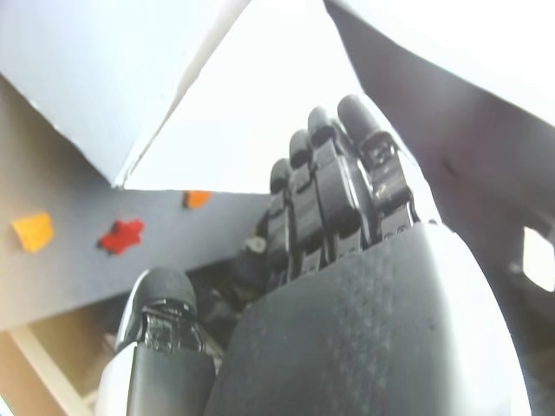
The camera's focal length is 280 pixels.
Using depth, how far is the point at [523, 100] from the point at [59, 91] in m?
Answer:
~0.465 m
When you look at this picture and think about how far things are from the camera, which would you say is nearer, the point at [132, 143] or the point at [68, 159]?
Answer:
The point at [132, 143].
Distance from camera: which is greater, the point at [523, 100] or the point at [45, 373]?
Answer:
I think the point at [45, 373].
is the camera less than 0.4 m away from the point at [47, 165]
Reply YES or NO.
Answer:
YES.
How much more distant than the point at [149, 55] is the point at [59, 91] in m?
Answer:
Estimated 0.026 m.
If you measured straight from the point at [68, 159] to the point at [132, 143] with a ruler, what would you get in m?
Answer:
About 0.214 m apart.
Please give distance of the point at [47, 165] from the point at [149, 55]. Answer in m.
Answer:
roughly 0.229 m
